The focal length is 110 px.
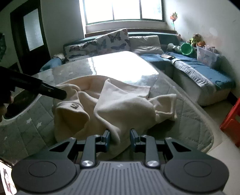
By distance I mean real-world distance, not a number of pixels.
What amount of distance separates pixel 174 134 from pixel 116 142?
0.378 ft

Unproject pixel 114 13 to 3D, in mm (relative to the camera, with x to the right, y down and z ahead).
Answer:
(-143, -2234, 2053)

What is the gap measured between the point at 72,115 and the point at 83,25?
93.49 inches

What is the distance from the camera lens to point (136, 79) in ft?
1.166

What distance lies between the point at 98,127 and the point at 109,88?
0.308 feet

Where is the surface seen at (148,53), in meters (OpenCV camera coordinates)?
(0.477, -0.842, 1.673)

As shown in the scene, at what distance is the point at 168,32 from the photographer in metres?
2.044

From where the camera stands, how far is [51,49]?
1701 mm

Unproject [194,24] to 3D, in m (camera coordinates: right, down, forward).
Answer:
(1.430, -1.531, 1.374)

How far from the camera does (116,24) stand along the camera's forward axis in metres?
2.146

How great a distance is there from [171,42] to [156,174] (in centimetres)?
248.4

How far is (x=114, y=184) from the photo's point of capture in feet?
0.141

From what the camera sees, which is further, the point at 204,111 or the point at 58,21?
the point at 58,21

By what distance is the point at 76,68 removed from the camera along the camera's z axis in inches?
20.37

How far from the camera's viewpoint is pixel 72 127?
0.524 feet

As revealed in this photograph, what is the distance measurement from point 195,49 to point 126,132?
6.727 feet

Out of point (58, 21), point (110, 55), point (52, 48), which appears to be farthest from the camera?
point (52, 48)

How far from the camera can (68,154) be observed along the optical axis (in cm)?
6.3

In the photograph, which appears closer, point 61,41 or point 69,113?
point 69,113

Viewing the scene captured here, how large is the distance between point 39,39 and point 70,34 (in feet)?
3.370

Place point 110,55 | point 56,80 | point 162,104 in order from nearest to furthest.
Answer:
1. point 162,104
2. point 56,80
3. point 110,55

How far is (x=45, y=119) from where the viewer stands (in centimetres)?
24.6

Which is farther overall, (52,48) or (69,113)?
(52,48)
